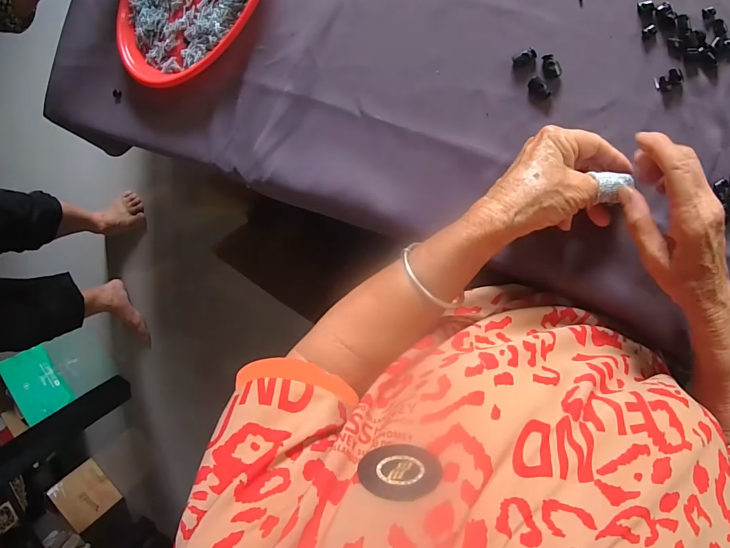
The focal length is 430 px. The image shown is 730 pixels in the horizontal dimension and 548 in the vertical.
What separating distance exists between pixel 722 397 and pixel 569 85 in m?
0.289

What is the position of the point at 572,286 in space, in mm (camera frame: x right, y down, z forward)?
(174, 11, 327)

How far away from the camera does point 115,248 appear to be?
1.180m

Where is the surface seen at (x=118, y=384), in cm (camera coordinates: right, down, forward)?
(-93.8, 40.4, 135.5)

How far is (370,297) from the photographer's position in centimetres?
29.1

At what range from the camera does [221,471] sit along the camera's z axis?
0.658ft

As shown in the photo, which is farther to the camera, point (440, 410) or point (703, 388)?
point (703, 388)

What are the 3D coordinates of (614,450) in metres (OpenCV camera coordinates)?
(0.128, 0.095, 0.181)

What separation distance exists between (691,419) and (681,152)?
0.568 ft

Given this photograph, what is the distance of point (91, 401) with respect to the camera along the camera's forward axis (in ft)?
4.729

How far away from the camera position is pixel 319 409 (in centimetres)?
24.8

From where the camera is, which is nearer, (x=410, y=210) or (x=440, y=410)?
(x=440, y=410)

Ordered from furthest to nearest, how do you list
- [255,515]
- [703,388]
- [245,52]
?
[245,52], [703,388], [255,515]

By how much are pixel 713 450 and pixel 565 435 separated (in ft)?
0.327

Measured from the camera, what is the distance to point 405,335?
0.954ft

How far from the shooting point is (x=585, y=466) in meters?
0.177

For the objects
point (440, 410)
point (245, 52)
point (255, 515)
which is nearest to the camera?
point (255, 515)

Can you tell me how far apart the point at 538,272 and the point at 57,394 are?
76.00 inches

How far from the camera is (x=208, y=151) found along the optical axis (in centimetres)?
41.9

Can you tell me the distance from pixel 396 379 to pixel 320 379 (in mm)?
50

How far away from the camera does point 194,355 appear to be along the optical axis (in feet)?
4.105

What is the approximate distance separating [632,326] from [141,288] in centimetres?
127.9

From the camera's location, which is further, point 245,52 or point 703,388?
point 245,52
